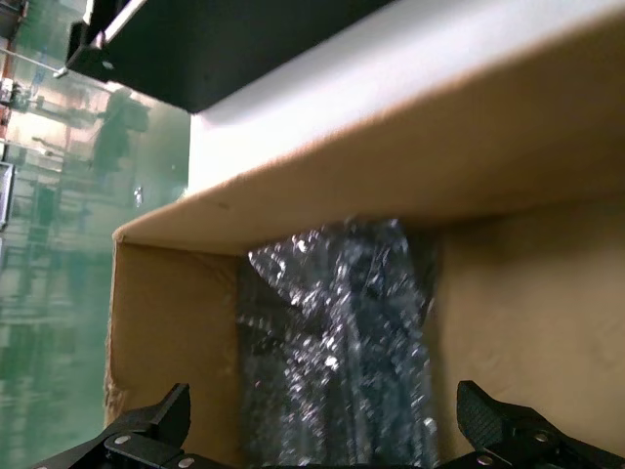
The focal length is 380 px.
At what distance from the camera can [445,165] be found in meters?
0.168

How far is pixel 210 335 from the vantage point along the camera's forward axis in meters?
0.309

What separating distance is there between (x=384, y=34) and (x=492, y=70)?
267mm

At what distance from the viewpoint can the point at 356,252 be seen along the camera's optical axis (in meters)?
0.248

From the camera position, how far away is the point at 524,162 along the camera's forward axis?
17.0 cm

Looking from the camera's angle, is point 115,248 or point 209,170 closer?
point 115,248

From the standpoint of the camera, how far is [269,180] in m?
0.179

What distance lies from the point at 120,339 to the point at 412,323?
19.5cm

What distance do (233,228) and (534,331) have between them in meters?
0.197

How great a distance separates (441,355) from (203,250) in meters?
0.196

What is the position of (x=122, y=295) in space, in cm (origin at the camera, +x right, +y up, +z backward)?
(-13.0, -4.4, -26.4)

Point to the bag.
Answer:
(342, 333)

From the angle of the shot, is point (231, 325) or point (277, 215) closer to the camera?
point (277, 215)

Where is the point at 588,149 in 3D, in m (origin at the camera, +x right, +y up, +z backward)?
(0.117, 0.035, -0.159)

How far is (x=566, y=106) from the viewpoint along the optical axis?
127mm

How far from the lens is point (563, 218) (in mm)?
227

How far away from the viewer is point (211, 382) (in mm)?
303
